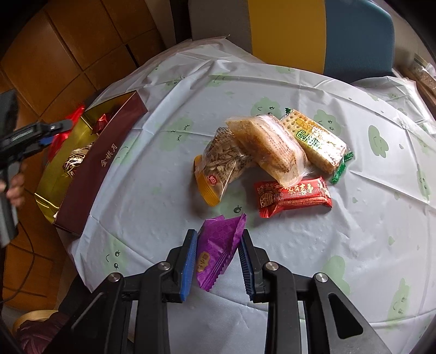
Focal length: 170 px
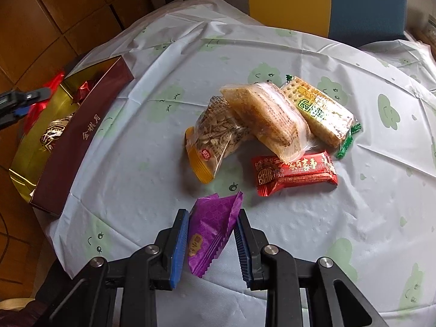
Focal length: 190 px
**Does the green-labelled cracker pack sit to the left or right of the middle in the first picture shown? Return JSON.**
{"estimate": "right"}

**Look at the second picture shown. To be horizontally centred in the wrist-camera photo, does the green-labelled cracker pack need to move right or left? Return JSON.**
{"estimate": "left"}

